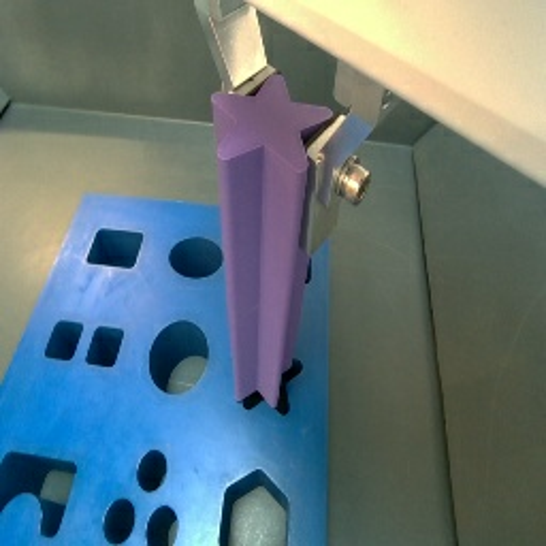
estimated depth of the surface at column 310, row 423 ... 0.22m
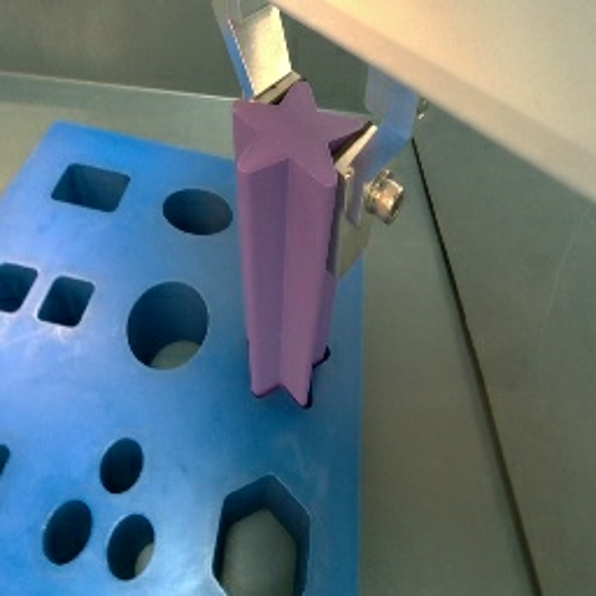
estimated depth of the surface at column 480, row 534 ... 0.22m
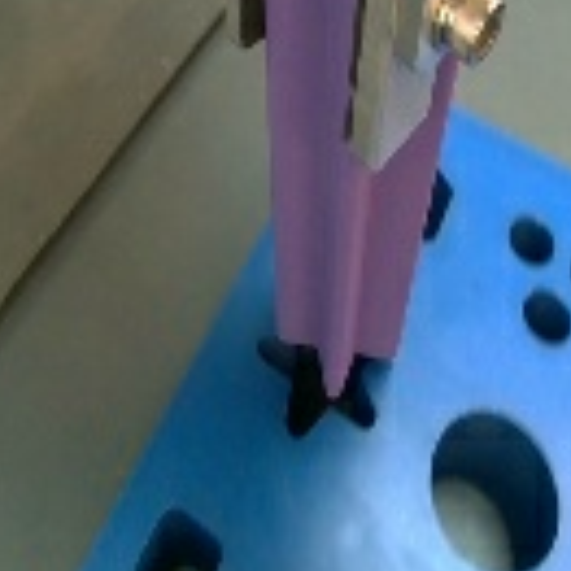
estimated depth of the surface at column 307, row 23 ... 0.14m
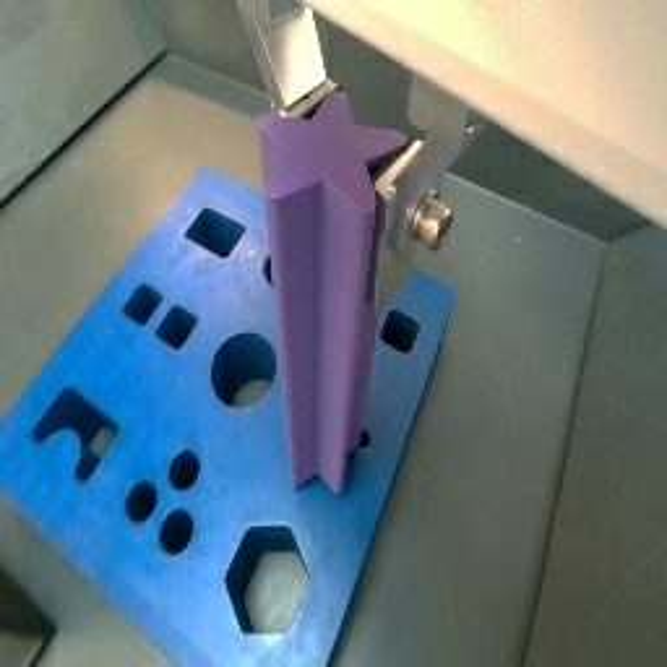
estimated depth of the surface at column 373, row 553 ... 0.27m
